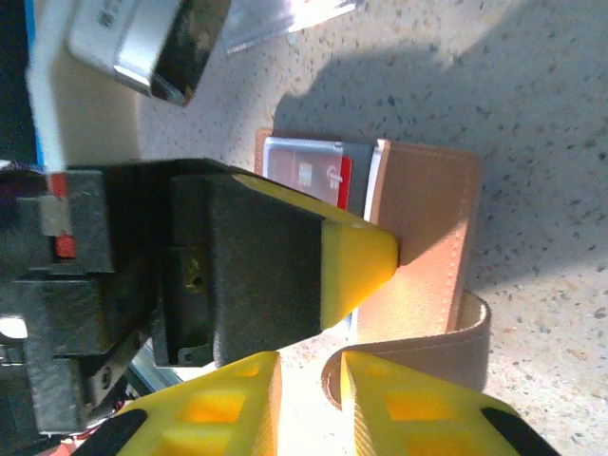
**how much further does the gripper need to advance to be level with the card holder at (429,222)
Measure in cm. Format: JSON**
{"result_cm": 5.5}

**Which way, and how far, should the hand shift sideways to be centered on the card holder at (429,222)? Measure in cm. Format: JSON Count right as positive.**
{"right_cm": 4.4}

